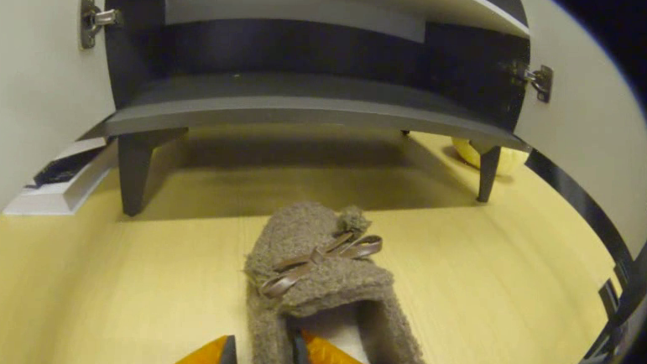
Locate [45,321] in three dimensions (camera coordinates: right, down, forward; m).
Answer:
(-0.220, 0.124, 0.097)

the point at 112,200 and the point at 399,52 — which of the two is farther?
the point at 399,52

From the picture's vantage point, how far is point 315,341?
116mm

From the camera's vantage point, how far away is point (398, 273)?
0.745ft

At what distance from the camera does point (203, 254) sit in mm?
209

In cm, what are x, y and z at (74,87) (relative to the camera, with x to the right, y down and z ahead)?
(-15.7, -8.3, 11.1)

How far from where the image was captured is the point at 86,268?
15.7 centimetres

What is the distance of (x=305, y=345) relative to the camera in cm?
11.0

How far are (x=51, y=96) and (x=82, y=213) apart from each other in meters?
0.206

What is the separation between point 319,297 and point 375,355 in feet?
0.240

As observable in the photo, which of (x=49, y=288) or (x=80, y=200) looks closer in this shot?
(x=49, y=288)

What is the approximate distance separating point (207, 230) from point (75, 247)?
147 mm

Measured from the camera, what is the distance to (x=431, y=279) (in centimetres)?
22.6

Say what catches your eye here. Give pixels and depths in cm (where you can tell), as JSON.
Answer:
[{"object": "shoe", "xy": [319, 281]}, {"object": "pale wooden floor", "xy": [80, 289], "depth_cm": 13.7}, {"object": "cabinet", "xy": [306, 92]}]

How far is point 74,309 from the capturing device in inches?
4.70

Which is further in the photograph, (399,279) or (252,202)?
(252,202)

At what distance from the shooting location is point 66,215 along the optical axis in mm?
210

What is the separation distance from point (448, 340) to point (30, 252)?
0.430 metres
